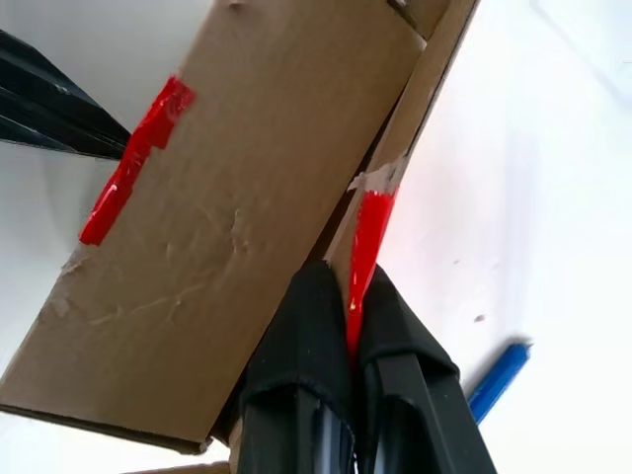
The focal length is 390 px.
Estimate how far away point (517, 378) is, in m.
0.23
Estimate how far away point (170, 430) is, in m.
0.10
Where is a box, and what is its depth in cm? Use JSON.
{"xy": [224, 193], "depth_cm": 10.3}
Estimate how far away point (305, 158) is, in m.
0.11
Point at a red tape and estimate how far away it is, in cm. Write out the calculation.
Pixel: (154, 128)
Edge pixels: (81, 241), (185, 85)
Size in the image = √((185 − 81)² + (241 − 85)²) = 187 px
True size ≈ 4.5 cm
Distance = focal length × true size / size in the image = 390 × 4.5 / 187 = 9.4 cm
